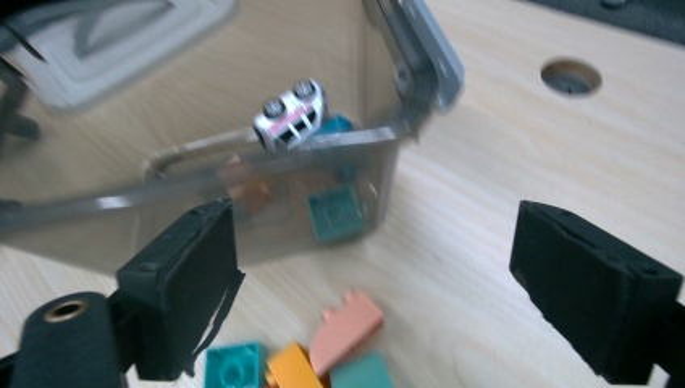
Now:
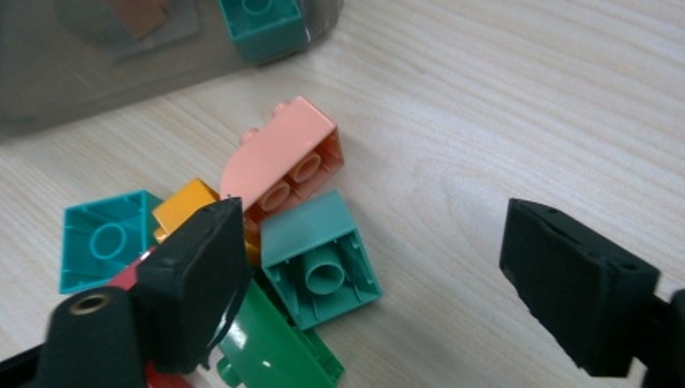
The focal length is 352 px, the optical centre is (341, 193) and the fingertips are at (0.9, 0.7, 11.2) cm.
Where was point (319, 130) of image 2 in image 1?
[372, 318]
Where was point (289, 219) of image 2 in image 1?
[349, 371]
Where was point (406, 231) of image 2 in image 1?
[423, 382]
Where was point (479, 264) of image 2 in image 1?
out of view
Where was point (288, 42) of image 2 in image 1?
[351, 235]
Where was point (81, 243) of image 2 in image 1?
[214, 373]
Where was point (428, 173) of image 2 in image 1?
[442, 340]
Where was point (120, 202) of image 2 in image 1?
[241, 348]
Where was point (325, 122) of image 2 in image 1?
[376, 311]
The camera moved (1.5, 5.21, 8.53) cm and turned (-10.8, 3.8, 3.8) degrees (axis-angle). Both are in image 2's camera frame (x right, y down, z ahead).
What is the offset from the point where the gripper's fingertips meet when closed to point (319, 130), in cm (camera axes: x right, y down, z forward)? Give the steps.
Same point in image 1: (372, 318)
Lens distortion: small
With the camera's turn undone = (372, 318) rotated by (10.8, -3.8, -3.8) degrees = (353, 245)
Parallax in y = 245 - 130 = 115 px
Pixels from centre = 245 - 193 = 52 px
Depth = (focal length * move down - pixels from centre * move ahead) / parallax = (352 * 5.21 - 52 * 8.53) / 115 = (1833.92 - 443.56) / 115 = 1390.36 / 115 = 12.1 cm
Right of the camera = (x - centre x) * depth / focal length = (319 - 341) * 12.1 / 352 = -0.8 cm
Down from the camera = (y - centre y) * depth / focal length = (130 - 193) * 12.1 / 352 = -2.2 cm
Offset = (right, down, depth) - fingertips = (-0.8, -2.2, 12.1) - (0.9, 0.7, 11.2) = (-1.7, -2.9, 0.9) cm
Between the fingers? no
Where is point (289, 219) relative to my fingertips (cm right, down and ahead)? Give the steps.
Same point in image 1: (349, 371)
Lens distortion: small
With the camera's turn undone = (349, 371) rotated by (10.8, -3.8, -3.8) degrees = (335, 294)
Parallax in y = 294 - 219 = 75 px
Pixels from centre = 294 - 193 = 101 px
Depth = (focal length * move down - pixels from centre * move ahead) / parallax = (352 * 5.21 - 101 * 8.53) / 75 = (1833.92 - 861.53) / 75 = 972.39 / 75 = 13.0 cm
Right of the camera = (x - centre x) * depth / focal length = (289 - 341) * 13.0 / 352 = -1.9 cm
Down from the camera = (y - centre y) * depth / focal length = (219 - 193) * 13.0 / 352 = 1.0 cm
Offset = (right, down, depth) - fingertips = (-1.9, 1.0, 13.0) - (0.9, 0.7, 11.2) = (-2.8, 0.3, 1.8) cm
Between the fingers? no
